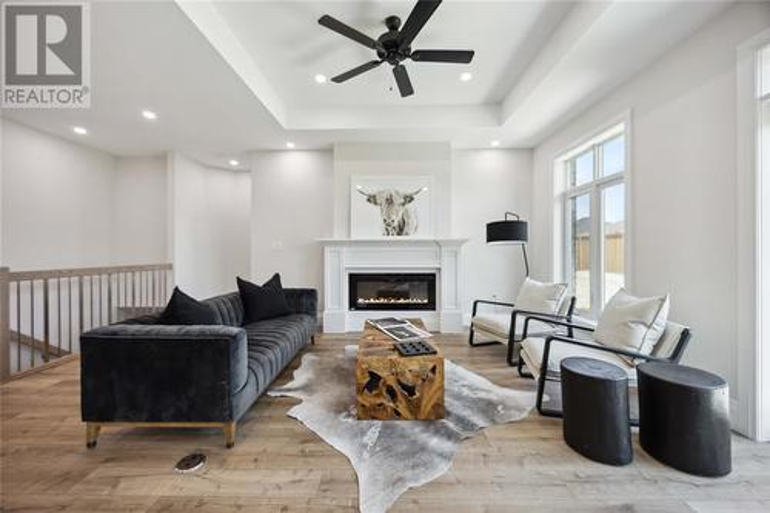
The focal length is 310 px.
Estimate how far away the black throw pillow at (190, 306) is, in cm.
205.5
